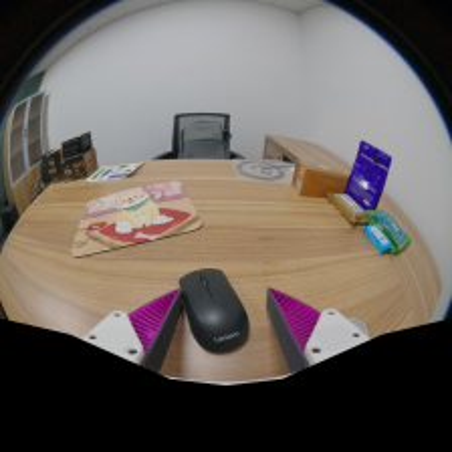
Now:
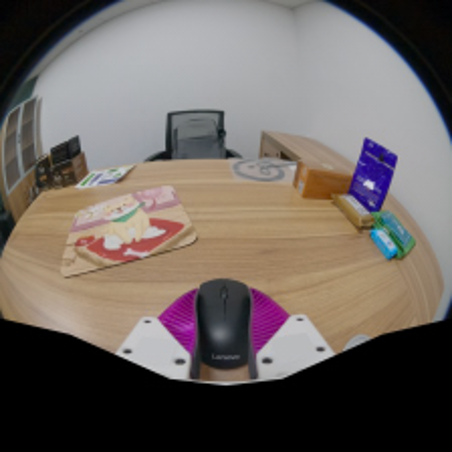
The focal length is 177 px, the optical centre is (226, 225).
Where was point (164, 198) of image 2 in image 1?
[172, 192]
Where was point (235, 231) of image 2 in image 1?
[236, 220]
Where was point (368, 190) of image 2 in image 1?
[363, 190]
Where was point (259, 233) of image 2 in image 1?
[258, 223]
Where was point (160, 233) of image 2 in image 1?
[168, 220]
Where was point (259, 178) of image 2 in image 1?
[260, 177]
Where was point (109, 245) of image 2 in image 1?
[121, 229]
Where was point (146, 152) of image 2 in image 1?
[153, 151]
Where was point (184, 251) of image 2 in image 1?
[190, 235]
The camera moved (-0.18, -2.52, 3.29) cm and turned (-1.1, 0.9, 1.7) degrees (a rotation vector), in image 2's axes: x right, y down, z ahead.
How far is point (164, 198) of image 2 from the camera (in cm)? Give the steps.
Same point in image 1: (172, 192)
Lens distortion: small
Corrected for the turn = (172, 192) rotated by (1.1, -0.9, -1.7) degrees = (168, 190)
Disparity in y = 190 − 198 = -8 px, too small to triangulate
Depth ≈ 35.6 cm
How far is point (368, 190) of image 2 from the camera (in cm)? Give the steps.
Same point in image 1: (363, 190)
Lens distortion: too large to triangulate
Depth ≈ 35.8 cm
